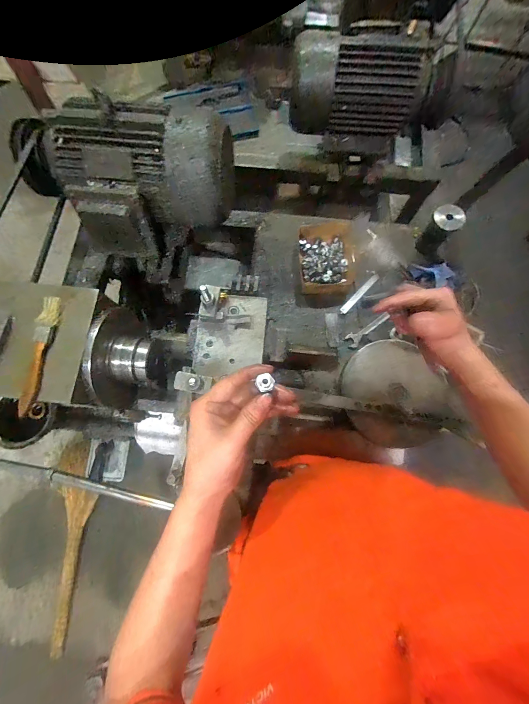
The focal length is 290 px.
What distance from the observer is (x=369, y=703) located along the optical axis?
14.5 cm

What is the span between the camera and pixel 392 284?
0.703m

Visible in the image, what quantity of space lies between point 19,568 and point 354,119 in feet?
6.477

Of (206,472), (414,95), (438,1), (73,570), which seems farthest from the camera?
(73,570)

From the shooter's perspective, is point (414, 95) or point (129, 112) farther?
point (414, 95)

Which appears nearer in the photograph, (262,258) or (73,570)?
(262,258)

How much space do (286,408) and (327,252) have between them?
534mm

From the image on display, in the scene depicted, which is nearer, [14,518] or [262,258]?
[262,258]

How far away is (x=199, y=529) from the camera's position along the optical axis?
0.853 feet

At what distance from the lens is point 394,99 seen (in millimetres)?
612

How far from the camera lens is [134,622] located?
25.6 centimetres

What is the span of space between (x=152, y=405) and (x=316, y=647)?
1.410 feet

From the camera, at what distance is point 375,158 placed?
0.736 metres

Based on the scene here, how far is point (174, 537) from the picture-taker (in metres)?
0.260

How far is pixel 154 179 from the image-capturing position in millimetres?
492

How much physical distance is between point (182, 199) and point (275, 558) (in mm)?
548

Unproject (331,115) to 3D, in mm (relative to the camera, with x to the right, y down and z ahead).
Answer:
(148, -516, 630)

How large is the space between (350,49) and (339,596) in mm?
843

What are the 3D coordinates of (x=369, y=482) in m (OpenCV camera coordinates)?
(0.123, 0.151, 0.336)

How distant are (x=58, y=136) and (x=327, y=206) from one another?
0.944 m

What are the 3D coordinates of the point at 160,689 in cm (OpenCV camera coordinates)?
(-8.8, 28.6, 24.7)

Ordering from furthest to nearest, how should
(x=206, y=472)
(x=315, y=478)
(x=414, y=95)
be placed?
(x=414, y=95), (x=315, y=478), (x=206, y=472)

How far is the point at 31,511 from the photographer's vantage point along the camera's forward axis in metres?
1.231
